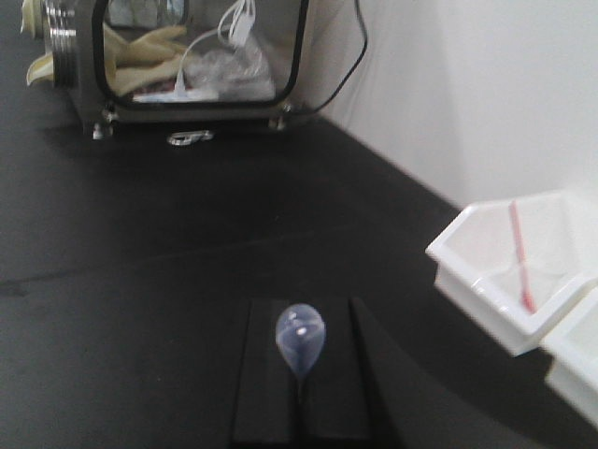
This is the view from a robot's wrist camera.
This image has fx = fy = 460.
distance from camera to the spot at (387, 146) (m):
1.014
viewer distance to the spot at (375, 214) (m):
0.783
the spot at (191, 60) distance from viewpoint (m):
0.922
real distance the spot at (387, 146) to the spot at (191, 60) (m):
0.448
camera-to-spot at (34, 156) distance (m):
0.754
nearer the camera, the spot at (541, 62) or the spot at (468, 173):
spot at (541, 62)
